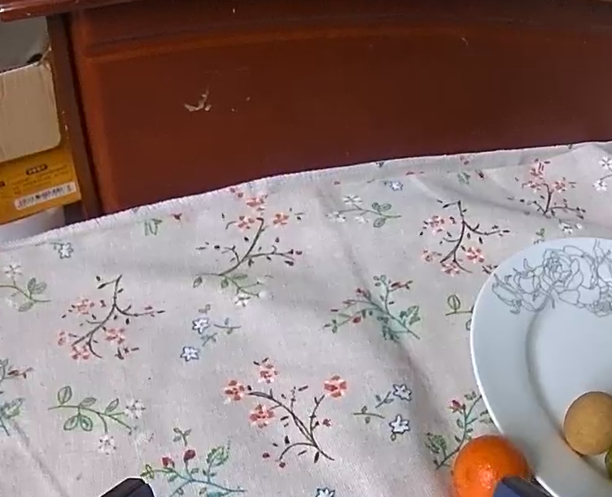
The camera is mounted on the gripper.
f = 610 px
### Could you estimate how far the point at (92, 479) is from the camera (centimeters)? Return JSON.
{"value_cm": 23.4}

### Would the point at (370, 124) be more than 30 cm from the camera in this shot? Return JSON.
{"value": true}

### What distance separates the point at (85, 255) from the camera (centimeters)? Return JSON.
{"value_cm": 33.4}

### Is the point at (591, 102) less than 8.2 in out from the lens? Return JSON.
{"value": false}

